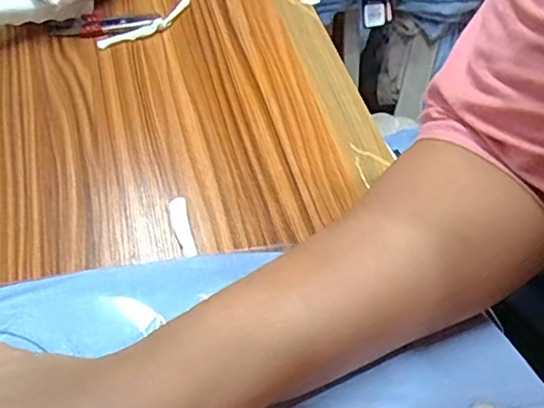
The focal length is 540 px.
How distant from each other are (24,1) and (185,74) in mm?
150

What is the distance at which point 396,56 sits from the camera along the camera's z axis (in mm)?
1098

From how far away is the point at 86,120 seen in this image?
1.404 ft

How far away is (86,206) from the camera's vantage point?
1.224ft

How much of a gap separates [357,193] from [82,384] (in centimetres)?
25.7

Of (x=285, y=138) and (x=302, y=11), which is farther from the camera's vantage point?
(x=302, y=11)

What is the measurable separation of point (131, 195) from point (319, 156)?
14.2 cm

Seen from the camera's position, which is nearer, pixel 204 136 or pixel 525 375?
pixel 525 375

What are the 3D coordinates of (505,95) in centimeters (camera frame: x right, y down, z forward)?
(10.0, -4.7, 24.9)

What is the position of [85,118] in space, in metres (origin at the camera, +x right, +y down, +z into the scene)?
(-0.152, -0.069, 0.429)

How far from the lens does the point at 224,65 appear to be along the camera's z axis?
0.48m

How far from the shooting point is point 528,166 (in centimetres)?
25.0

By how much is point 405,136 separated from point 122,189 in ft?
2.74

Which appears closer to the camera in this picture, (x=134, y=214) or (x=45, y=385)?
(x=45, y=385)

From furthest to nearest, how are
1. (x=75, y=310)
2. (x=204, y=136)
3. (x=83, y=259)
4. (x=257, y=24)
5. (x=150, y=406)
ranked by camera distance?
(x=257, y=24)
(x=204, y=136)
(x=83, y=259)
(x=75, y=310)
(x=150, y=406)

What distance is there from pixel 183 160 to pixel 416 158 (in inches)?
7.27

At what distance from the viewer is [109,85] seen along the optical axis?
452mm

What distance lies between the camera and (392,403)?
223mm

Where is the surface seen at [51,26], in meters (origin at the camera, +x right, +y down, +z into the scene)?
(-0.199, -0.161, 0.476)

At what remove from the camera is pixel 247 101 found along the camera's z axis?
1.476 ft

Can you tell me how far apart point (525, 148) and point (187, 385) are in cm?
17.6

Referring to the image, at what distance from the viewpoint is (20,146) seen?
40.4 cm

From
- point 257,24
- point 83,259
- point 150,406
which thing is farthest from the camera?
point 257,24
